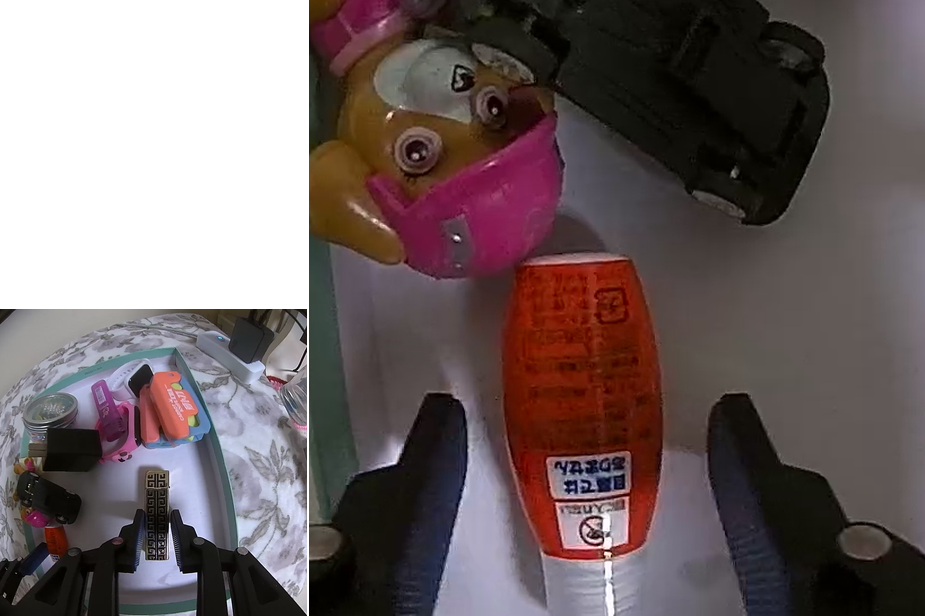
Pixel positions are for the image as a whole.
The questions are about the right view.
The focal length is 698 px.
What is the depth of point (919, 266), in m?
0.134
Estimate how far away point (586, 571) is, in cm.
11.2
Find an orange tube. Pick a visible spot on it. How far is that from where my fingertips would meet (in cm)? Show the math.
Where the fingertips would meet: pixel (581, 416), depth ≈ 13.1 cm
Orange tube: pixel (585, 397), depth ≈ 11.2 cm
Forward = object depth - fingertip depth = 11.2 - 13.1 = -1.9 cm
Right of the fingertips ≈ 0.1 cm
Down from the fingertips ≈ -0.8 cm
Total distance = √(forward² + right² + down²) = √((-1.9)² + 0.1² + (-0.8)²) = 2.1 cm
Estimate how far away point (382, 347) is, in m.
0.134
